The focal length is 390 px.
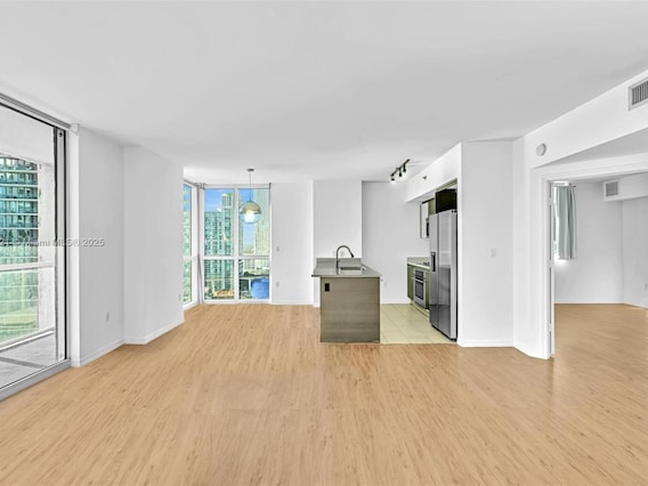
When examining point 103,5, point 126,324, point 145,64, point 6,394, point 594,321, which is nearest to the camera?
point 103,5

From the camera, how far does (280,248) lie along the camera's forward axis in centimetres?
847

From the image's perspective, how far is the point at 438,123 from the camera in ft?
13.8

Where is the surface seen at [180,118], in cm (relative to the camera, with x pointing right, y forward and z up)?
(-145, 399, 127)

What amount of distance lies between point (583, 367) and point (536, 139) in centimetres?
255

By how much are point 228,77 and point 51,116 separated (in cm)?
223

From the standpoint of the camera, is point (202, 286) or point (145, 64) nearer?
point (145, 64)

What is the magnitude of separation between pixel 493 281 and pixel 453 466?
3.10m

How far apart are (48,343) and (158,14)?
12.2ft

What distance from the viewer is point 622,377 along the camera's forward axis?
3.94m

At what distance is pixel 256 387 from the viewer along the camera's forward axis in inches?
146

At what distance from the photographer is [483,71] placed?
2895 mm

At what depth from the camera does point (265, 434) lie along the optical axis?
2.80 metres

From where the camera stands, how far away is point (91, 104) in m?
3.60

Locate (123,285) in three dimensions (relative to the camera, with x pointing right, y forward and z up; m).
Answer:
(-2.68, 5.26, -0.57)

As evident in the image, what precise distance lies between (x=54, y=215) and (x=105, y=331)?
1531 millimetres

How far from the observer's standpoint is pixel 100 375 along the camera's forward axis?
4020 millimetres

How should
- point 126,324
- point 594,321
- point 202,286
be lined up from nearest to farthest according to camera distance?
point 126,324
point 594,321
point 202,286

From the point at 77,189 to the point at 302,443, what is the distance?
3.64 meters

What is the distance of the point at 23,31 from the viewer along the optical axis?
90.8 inches

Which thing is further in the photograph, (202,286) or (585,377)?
(202,286)

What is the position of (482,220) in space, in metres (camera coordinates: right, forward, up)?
(2.02, 5.04, 0.28)

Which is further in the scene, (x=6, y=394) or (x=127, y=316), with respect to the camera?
(x=127, y=316)
